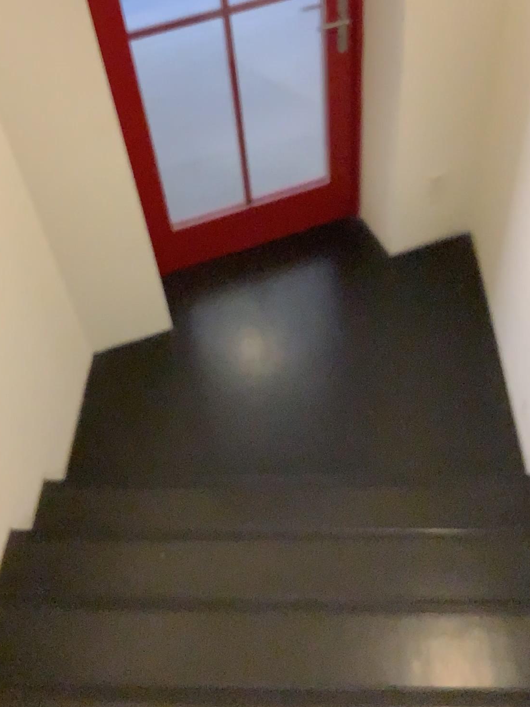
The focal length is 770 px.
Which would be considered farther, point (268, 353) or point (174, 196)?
point (174, 196)

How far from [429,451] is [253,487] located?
2.09ft

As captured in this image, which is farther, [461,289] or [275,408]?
[461,289]

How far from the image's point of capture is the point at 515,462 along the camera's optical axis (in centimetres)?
267

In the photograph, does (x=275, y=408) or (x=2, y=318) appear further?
(x=275, y=408)

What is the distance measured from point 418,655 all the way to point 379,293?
5.89ft

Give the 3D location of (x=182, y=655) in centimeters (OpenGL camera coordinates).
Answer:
(-20, -73, -189)

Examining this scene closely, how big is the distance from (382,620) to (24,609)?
0.94 metres

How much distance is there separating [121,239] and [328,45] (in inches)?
43.0

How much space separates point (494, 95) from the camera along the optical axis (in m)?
2.93

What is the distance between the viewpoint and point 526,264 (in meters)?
2.50

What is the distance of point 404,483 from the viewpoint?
261 centimetres

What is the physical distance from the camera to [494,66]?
113 inches

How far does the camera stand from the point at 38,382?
2.66 metres

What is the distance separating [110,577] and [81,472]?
0.68 meters

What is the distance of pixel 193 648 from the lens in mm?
1912

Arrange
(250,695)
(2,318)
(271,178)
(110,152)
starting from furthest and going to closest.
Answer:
(271,178), (110,152), (2,318), (250,695)

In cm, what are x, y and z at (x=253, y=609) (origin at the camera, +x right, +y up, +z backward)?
(-3, -67, -205)

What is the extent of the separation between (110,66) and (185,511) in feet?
4.81

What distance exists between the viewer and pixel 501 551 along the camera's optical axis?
2218 mm

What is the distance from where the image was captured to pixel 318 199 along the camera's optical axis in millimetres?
3527

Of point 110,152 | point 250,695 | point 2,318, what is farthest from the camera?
point 110,152

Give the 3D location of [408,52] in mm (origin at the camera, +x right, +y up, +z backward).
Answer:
(516, 1085, -2769)
